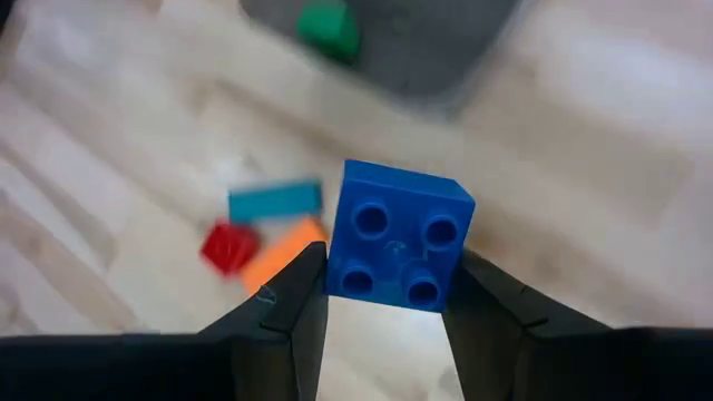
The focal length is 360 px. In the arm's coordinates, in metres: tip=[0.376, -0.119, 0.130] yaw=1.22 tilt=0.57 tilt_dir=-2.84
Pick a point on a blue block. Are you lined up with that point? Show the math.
Blue block: at (404, 209)
Going straight down, the gripper lands at: (390, 261)
Gap right in the image ≈ 0.011 m
Gap up in the image ≈ 0.014 m
Image right, in the arm's axes = (cos(yaw), sin(yaw)) = (cos(1.22), sin(1.22)) = (0.344, 0.939)
Image up, in the arm's axes = (-sin(yaw), cos(yaw)) = (-0.939, 0.344)
Move = gap right · image right + gap up · image up = 0.011 · (0.344, 0.939) + 0.014 · (-0.939, 0.344) = (-0.009, 0.015) m
Goal = tip + move = (0.376, -0.119) + (-0.009, 0.015) = (0.367, -0.104) m
Distance to move = √((-0.009)² + 0.015²) = 0.017 m
Lined up (within 0.02 m)? 0.017 < 0.02, so yes
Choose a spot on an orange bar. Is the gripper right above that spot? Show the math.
Orange bar: at (271, 261)
Going straight down, the gripper lands at: (390, 261)
Gap right in the image ≈ -0.122 m
Gap up in the image ≈ -0.013 m
Image right, in the arm's axes = (cos(yaw), sin(yaw)) = (cos(1.22), sin(1.22)) = (0.344, 0.939)
Image up, in the arm's axes = (-sin(yaw), cos(yaw)) = (-0.939, 0.344)
Move = gap right · image right + gap up · image up = -0.122 · (0.344, 0.939) + (-0.013) · (-0.939, 0.344) = (-0.030, -0.119) m
Goal = tip + move = (0.376, -0.119) + (-0.030, -0.119) = (0.346, -0.238) m
Distance to move = √((-0.030)² + (-0.119)²) = 0.123 m
Lined up (within 0.02 m)? 0.123 ≥ 0.02, so no
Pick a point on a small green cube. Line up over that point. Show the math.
Small green cube: at (328, 31)
Going straight down, the gripper lands at: (390, 261)
Gap right in the image ≈ -0.067 m
Gap up in the image ≈ 0.135 m
Image right, in the arm's axes = (cos(yaw), sin(yaw)) = (cos(1.22), sin(1.22)) = (0.344, 0.939)
Image up, in the arm's axes = (-sin(yaw), cos(yaw)) = (-0.939, 0.344)
Move = gap right · image right + gap up · image up = -0.067 · (0.344, 0.939) + 0.135 · (-0.939, 0.344) = (-0.150, -0.016) m
Goal = tip + move = (0.376, -0.119) + (-0.150, -0.016) = (0.226, -0.135) m
Distance to move = √((-0.150)² + (-0.016)²) = 0.151 m
Lined up before the move (within 0.02 m)? 0.151 ≥ 0.02, so no
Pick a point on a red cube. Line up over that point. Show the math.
Red cube: at (231, 244)
Going straight down, the gripper lands at: (390, 261)
Gap right in the image ≈ -0.153 m
Gap up in the image ≈ -0.002 m
Image right, in the arm's axes = (cos(yaw), sin(yaw)) = (cos(1.22), sin(1.22)) = (0.344, 0.939)
Image up, in the arm's axes = (-sin(yaw), cos(yaw)) = (-0.939, 0.344)
Move = gap right · image right + gap up · image up = -0.153 · (0.344, 0.939) + (-0.002) · (-0.939, 0.344) = (-0.051, -0.144) m
Goal = tip + move = (0.376, -0.119) + (-0.051, -0.144) = (0.325, -0.263) m
Distance to move = √((-0.051)² + (-0.144)²) = 0.153 m
Lined up before the move (within 0.02 m)? 0.153 ≥ 0.02, so no
